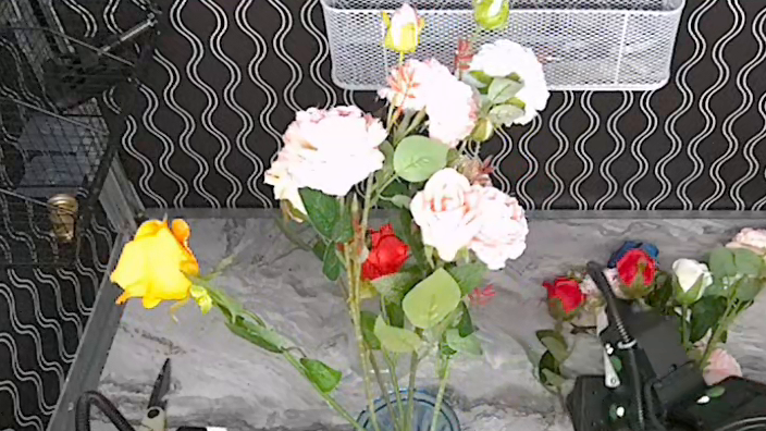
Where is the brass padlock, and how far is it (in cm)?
(64, 205), 83.4 cm
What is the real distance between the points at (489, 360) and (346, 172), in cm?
51.3
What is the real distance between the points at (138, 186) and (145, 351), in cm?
29.7
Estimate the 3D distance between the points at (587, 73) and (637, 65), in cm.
5.6
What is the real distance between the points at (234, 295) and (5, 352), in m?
0.292
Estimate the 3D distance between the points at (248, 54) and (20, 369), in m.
0.484
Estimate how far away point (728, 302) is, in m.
1.067
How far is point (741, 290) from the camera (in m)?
1.072
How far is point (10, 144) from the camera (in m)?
0.949
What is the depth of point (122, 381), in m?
1.044
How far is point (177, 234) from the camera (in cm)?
64.4
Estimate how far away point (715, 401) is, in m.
0.678
